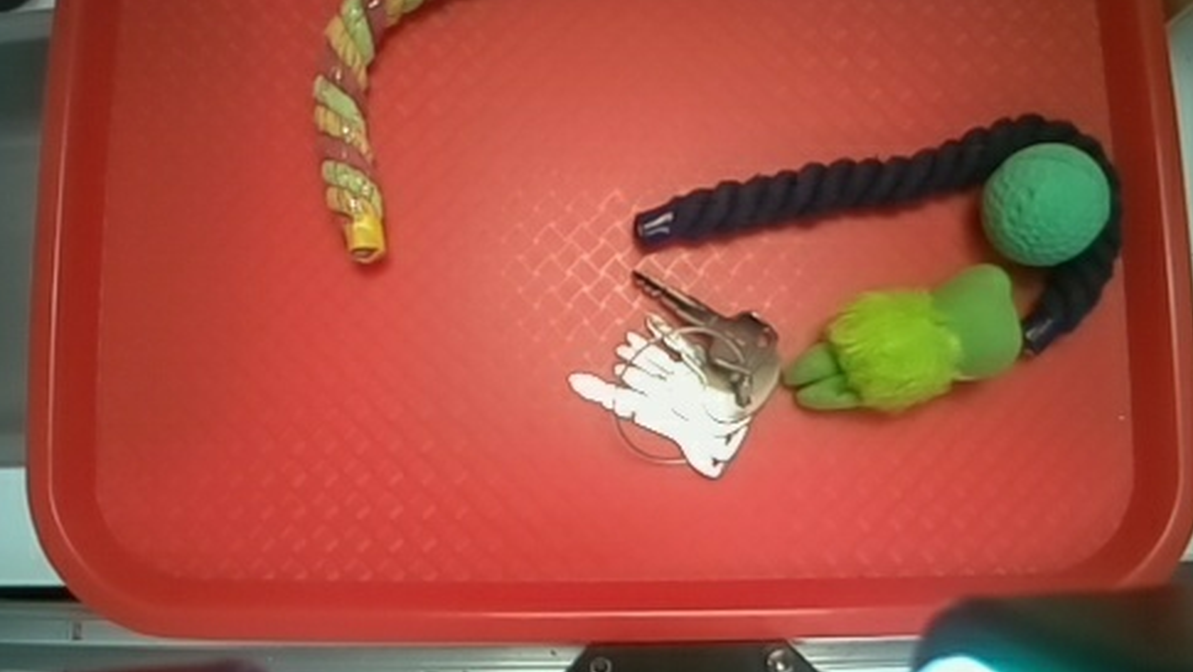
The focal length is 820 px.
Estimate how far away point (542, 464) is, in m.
0.284
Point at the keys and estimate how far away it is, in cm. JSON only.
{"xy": [680, 385], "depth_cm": 28.4}
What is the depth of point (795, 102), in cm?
29.2
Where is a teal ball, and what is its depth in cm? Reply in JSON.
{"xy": [1044, 203], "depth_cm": 25.4}
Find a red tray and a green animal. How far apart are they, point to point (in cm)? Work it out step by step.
Red tray: pixel (121, 545), depth ≈ 27.8 cm
Green animal: pixel (906, 340), depth ≈ 25.5 cm
Gap in the image plane ≈ 27.4 cm
Depth gap = 27.8 - 25.5 = 2.3 cm
Distance = √(gap in the image plane² + depth gap²) = √(27.4² + 2.3²) = 27.5 cm
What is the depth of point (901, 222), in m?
0.289
